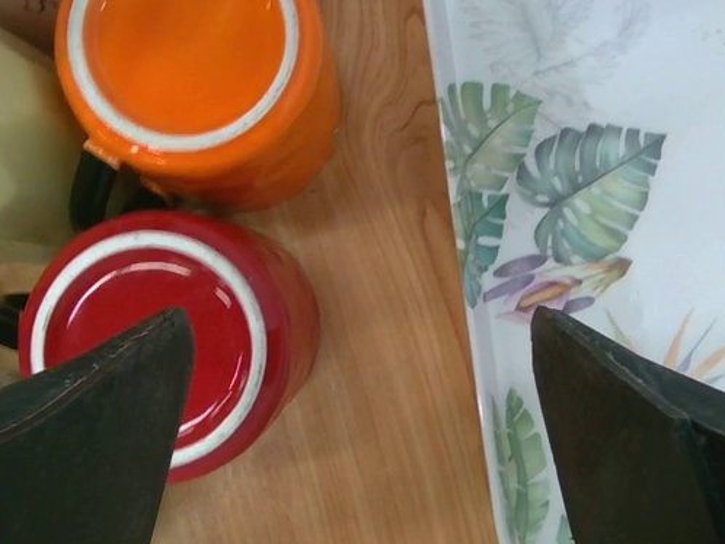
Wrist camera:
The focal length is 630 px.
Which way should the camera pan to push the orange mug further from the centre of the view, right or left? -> right
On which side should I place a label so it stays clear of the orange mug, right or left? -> right
